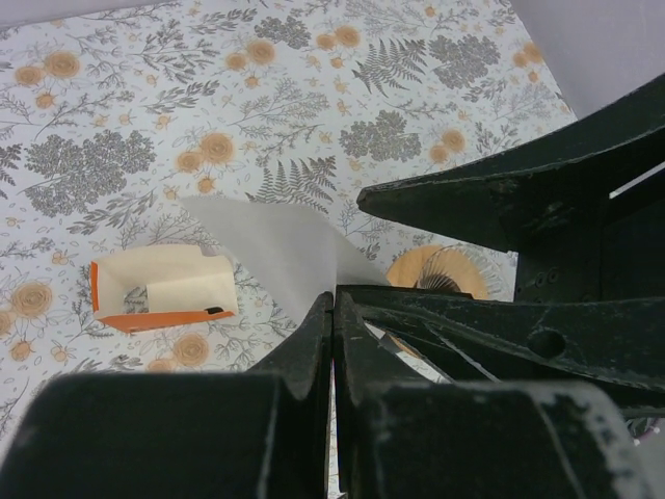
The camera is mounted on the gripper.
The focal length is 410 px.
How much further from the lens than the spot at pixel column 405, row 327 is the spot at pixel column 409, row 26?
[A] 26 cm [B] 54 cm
[B]

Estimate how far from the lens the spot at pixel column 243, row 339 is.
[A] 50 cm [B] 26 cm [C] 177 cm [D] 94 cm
[A]

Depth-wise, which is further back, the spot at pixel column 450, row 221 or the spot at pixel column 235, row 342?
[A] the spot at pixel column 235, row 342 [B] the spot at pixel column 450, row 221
[A]

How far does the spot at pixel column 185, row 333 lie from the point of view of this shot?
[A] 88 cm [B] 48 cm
[B]

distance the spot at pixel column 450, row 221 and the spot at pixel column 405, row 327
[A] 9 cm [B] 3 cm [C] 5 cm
[C]

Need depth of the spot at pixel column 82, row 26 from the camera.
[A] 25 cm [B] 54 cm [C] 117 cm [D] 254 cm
[B]

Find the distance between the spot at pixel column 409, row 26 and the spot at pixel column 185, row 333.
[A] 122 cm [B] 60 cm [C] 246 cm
[B]

